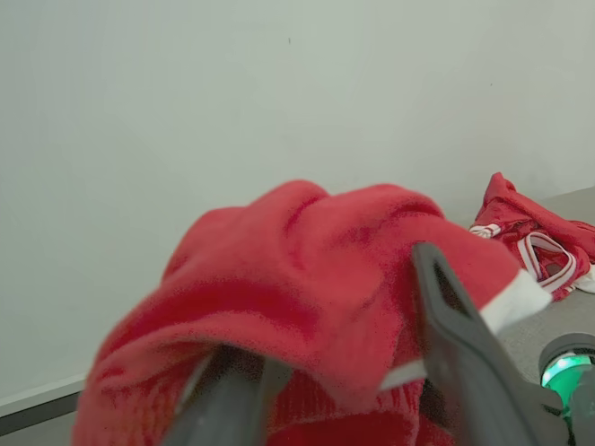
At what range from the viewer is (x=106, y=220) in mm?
657

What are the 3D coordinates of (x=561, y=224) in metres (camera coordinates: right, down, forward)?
(0.336, 0.003, 0.520)

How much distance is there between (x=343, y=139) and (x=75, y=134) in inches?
17.33

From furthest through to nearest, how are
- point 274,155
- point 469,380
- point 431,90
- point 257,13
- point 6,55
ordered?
point 431,90
point 274,155
point 257,13
point 6,55
point 469,380

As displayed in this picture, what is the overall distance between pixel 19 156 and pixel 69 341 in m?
0.295

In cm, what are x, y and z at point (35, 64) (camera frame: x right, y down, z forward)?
(-30.7, -18.7, 53.9)

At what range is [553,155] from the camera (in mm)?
1258

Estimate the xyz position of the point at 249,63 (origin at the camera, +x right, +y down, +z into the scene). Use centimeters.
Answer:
(-7.0, -24.3, 67.3)

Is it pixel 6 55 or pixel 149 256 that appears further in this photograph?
pixel 149 256

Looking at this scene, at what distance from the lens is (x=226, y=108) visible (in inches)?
26.88

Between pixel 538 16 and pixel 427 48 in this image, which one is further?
pixel 538 16

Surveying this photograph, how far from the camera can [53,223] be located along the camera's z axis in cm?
62.0

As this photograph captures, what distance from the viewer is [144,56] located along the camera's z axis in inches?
23.44

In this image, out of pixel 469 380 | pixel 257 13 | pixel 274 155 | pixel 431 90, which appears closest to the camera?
pixel 469 380

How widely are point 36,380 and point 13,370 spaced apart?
0.042m

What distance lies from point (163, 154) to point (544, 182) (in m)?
1.159

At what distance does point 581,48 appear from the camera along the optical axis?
3.623 ft

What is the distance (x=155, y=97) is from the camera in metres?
0.624

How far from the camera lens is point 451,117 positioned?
95.2 centimetres

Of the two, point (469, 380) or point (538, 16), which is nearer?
point (469, 380)

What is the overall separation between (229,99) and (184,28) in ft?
0.380

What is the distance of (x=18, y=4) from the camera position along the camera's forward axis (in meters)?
0.508

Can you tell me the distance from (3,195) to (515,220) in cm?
64.3
